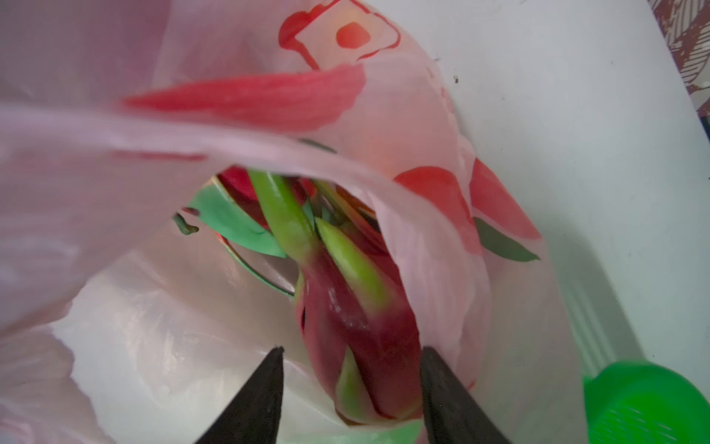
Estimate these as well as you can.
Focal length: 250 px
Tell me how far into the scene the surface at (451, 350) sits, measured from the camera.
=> 94 millimetres
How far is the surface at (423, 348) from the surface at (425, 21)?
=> 246 millimetres
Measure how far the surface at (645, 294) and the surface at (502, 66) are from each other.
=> 273 millimetres
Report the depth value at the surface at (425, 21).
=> 219 millimetres
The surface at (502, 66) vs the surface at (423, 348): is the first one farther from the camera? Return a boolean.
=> True
